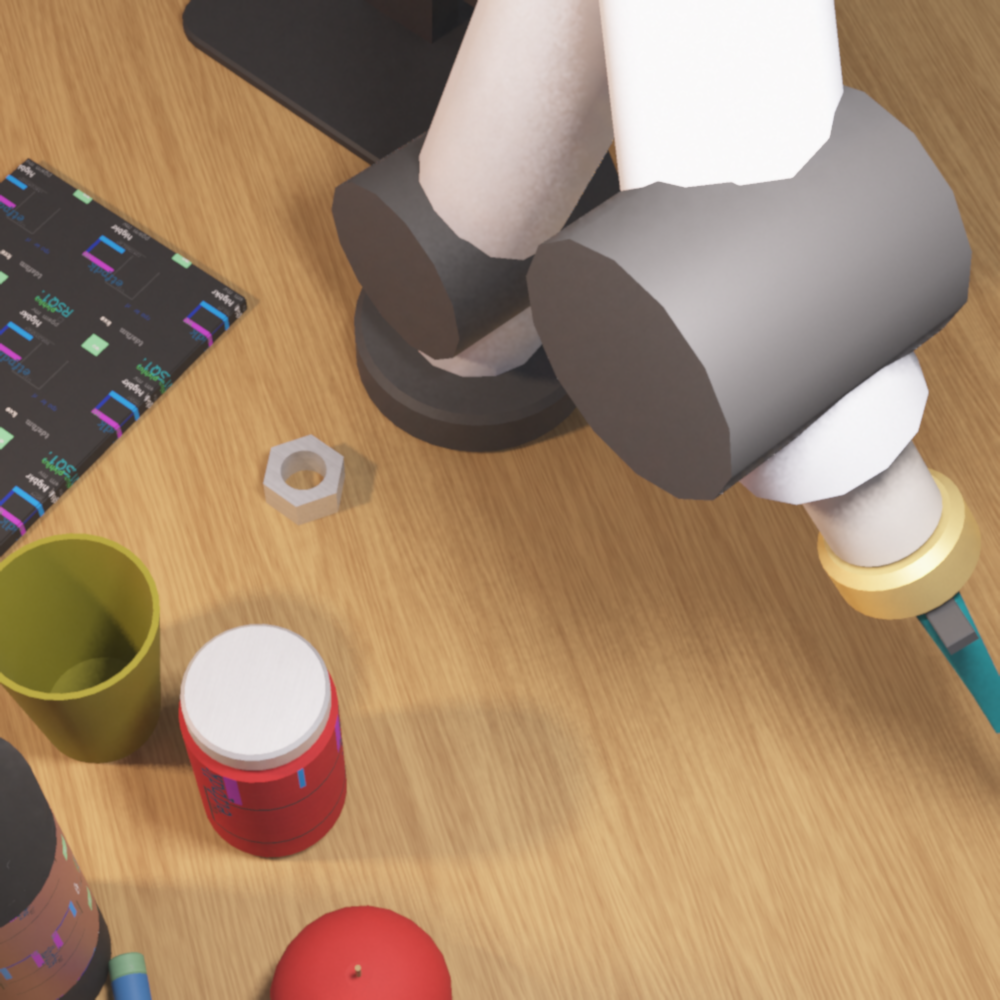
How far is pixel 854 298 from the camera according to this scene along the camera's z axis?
2.014 ft

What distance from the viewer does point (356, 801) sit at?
3.091ft

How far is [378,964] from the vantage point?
2.716 feet

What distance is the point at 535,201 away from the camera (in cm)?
86.5

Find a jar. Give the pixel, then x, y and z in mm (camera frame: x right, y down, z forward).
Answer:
(264, 739), at (-101, 102, 825)

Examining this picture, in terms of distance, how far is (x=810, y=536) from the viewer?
1.023 metres

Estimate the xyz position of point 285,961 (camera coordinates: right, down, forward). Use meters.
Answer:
(-0.094, 0.202, 0.843)

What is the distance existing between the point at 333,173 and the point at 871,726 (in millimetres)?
449

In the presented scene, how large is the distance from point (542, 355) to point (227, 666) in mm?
281

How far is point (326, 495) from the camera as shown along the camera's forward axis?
1.003 metres

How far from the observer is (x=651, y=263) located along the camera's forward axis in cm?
59.6

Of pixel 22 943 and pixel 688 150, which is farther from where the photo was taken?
pixel 22 943

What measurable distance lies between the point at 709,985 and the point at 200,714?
273mm

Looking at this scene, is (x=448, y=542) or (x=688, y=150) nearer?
(x=688, y=150)

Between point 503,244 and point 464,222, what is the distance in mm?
23

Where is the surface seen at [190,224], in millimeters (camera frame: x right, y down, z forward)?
(-179, -159, 1113)

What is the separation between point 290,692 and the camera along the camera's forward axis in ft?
2.744
